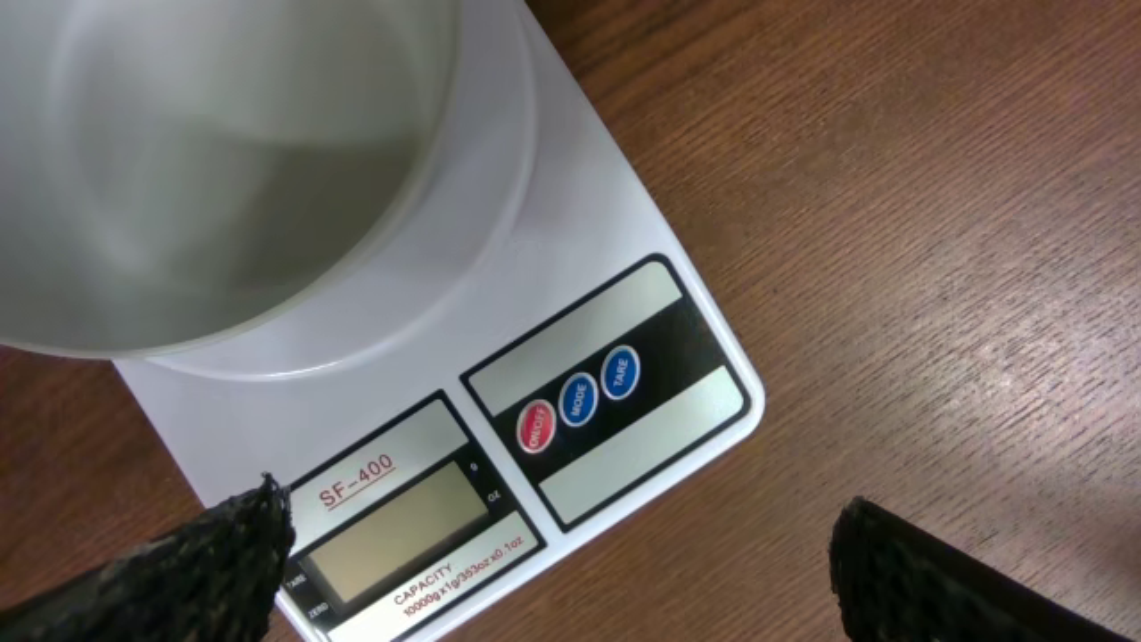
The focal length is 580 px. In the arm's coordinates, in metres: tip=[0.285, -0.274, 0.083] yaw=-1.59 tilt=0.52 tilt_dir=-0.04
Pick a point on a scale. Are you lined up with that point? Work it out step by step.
Scale: pixel (485, 395)
Where the gripper would land: (564, 454)
Offset right in the picture ~ -0.022 m
Offset up in the picture ~ 0.018 m
Picture right, in the arm's axes = (cos(yaw), sin(yaw)) = (cos(-1.59), sin(-1.59)) = (-0.019, -1.000)
Picture up, in the arm's axes = (-sin(yaw), cos(yaw)) = (1.000, -0.019)
Move = offset right * picture right + offset up * picture up = -0.022 * (-0.019, -1.000) + 0.018 * (1.000, -0.019) = (0.018, 0.022) m
Goal = tip + move = (0.285, -0.274) + (0.018, 0.022) = (0.303, -0.252) m
Length of the move = sqrt(0.018**2 + 0.022**2) = 0.028 m
Lined up (within 0.02 m)? 0.028 >= 0.02, so no
